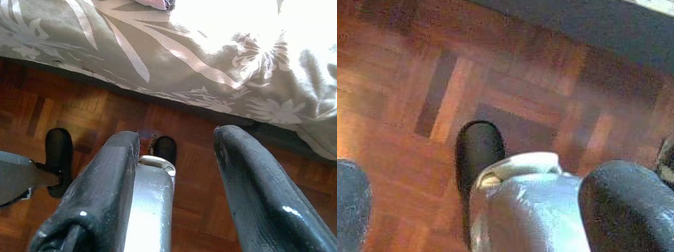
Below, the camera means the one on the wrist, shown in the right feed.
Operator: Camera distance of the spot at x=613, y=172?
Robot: 96mm
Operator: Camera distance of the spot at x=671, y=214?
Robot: 78mm
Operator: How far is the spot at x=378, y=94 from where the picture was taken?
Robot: 599mm
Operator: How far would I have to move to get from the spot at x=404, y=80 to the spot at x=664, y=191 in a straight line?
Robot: 550mm
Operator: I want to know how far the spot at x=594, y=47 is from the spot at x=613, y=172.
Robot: 565mm
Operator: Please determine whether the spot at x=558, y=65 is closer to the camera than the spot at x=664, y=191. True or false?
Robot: False
